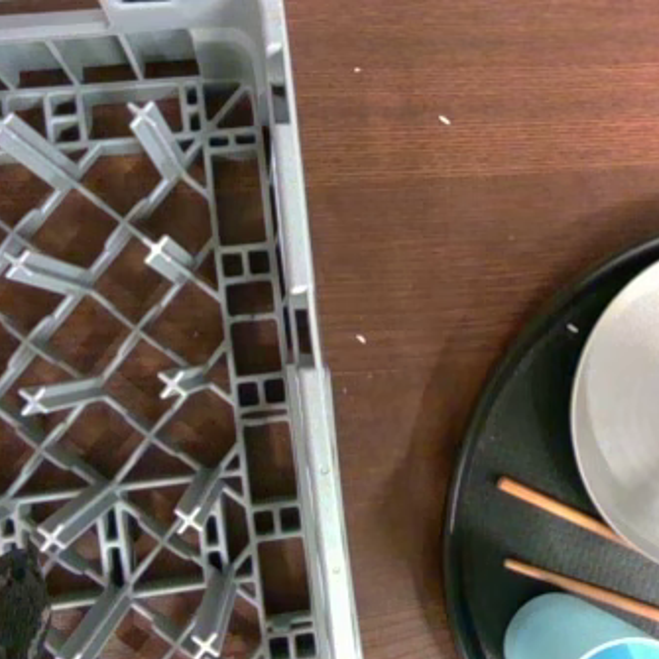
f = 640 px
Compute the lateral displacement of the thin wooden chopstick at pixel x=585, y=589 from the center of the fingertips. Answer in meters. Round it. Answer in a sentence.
The off-center distance of the thin wooden chopstick at pixel x=585, y=589 from the gripper centerline is 0.13 meters to the right.
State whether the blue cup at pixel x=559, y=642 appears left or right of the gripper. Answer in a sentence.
Horizontally, the blue cup at pixel x=559, y=642 is offset from the gripper to the right.
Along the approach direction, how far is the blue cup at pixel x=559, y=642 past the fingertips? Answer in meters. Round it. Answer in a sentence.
In the gripper's forward direction, the gap from the tips to the blue cup at pixel x=559, y=642 measures 0.14 meters.
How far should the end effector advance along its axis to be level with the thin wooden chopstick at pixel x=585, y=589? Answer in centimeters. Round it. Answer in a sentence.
The fingertips would draw level with the thin wooden chopstick at pixel x=585, y=589 after a forward move of 19 centimeters.
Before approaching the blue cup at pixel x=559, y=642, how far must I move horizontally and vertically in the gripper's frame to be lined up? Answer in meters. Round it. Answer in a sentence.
The sideways and vertical offset from the gripper's axis to the blue cup at pixel x=559, y=642 is 0.09 meters to the right and 0.18 meters down.
